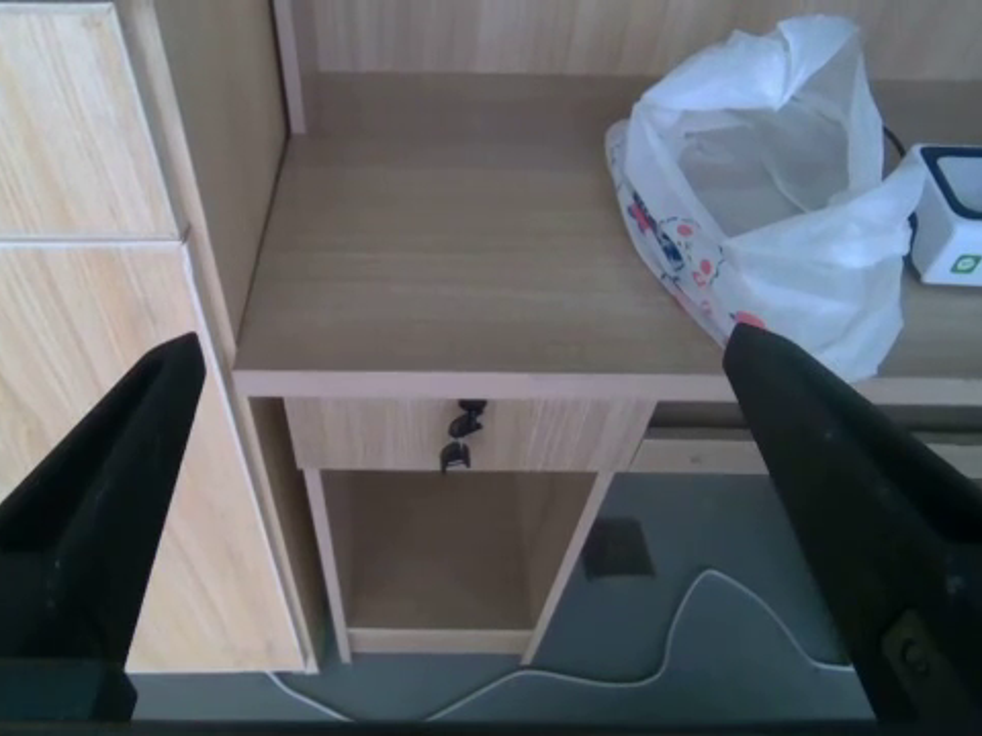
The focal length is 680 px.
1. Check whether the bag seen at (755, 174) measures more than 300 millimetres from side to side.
No
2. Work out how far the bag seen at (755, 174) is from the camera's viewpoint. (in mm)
Around 613 millimetres
